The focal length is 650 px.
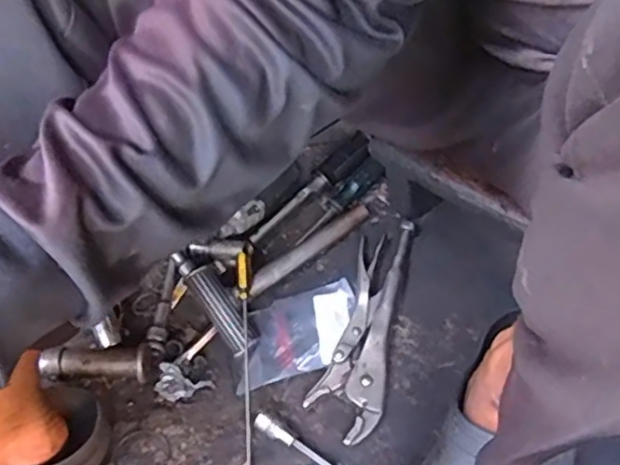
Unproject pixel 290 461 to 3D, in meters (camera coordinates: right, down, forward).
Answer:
(-0.017, 0.203, 0.573)

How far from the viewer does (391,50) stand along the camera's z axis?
1.127 feet

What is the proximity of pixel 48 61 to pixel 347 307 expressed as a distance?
383 millimetres

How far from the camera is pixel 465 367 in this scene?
0.608m

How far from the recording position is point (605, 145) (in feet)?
0.603

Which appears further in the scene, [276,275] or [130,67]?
[276,275]

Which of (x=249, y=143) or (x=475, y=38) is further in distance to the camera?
(x=475, y=38)

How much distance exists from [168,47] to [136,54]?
0.014m

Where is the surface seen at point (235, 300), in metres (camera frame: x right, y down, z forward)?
(-0.076, 0.069, 0.659)

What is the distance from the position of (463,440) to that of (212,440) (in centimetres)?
23.4

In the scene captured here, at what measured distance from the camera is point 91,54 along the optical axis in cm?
40.0

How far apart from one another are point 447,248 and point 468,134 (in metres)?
0.215

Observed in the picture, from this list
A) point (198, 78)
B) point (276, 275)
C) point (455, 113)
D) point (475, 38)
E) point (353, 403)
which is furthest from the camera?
point (276, 275)

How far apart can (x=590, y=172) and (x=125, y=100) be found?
183mm

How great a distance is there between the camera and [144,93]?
27.6 centimetres

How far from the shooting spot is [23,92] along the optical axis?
41.2 centimetres

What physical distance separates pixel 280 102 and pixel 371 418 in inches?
14.41

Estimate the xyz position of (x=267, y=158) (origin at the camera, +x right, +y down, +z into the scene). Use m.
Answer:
(-0.021, -0.035, 0.314)

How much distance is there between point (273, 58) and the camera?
0.295m

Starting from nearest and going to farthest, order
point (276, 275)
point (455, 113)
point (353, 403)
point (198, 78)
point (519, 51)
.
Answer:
point (198, 78)
point (519, 51)
point (455, 113)
point (353, 403)
point (276, 275)

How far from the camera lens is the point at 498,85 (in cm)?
46.5

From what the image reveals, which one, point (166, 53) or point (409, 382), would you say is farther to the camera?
point (409, 382)

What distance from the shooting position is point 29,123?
1.383ft
